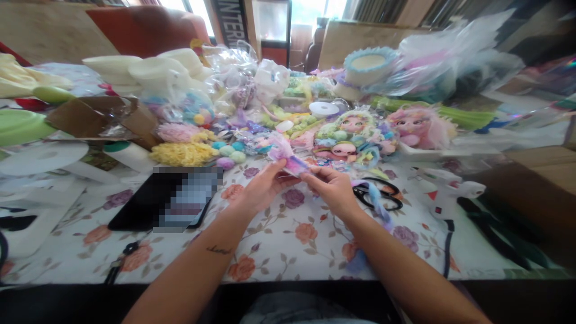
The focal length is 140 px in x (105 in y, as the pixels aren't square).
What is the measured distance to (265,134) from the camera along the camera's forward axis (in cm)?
39.1

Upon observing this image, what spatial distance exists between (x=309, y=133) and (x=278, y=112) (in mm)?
144

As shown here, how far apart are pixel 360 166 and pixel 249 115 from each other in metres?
0.381

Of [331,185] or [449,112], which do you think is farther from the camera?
[449,112]

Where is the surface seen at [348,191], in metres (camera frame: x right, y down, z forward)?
(0.092, 0.060, 0.224)

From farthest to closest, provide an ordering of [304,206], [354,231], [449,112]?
[449,112] → [304,206] → [354,231]

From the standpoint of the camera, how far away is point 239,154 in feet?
1.130

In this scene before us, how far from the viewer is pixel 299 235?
9.84 inches

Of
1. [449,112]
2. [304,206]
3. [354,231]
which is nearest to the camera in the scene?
[354,231]

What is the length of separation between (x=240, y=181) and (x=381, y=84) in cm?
52.2

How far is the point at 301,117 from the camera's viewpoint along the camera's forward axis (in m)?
0.409

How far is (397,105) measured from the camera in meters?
0.417

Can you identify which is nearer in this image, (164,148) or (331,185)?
(331,185)

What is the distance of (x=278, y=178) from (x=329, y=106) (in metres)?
0.333

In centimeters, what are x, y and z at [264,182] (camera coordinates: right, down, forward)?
(-4.1, 4.1, 22.4)

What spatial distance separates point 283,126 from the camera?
407 millimetres

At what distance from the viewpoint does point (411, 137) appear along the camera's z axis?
1.121ft

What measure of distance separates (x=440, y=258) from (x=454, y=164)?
0.312 meters

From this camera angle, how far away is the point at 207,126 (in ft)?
1.298

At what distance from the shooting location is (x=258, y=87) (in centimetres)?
42.2

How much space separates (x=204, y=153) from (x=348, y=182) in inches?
12.30

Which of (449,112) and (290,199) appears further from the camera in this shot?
(449,112)

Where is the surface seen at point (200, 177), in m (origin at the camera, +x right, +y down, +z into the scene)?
(-0.237, 0.049, 0.369)
